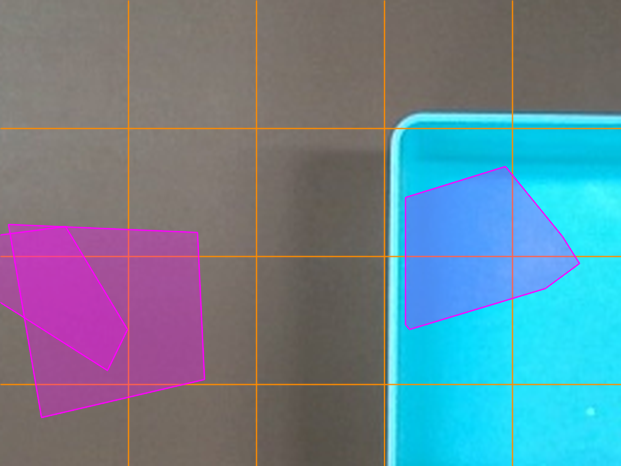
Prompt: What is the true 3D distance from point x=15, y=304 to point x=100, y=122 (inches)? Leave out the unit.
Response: 4.7

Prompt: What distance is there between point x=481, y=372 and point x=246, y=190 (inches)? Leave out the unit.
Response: 6.9

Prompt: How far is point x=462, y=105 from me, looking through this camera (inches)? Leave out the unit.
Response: 21.8

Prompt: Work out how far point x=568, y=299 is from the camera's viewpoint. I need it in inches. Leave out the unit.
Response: 21.5

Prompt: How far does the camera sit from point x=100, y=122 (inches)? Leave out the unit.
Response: 22.2

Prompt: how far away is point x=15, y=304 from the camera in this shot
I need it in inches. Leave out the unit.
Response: 22.2

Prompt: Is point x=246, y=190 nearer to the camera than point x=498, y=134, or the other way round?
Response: point x=498, y=134

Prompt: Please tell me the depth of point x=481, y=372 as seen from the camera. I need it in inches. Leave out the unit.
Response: 21.5

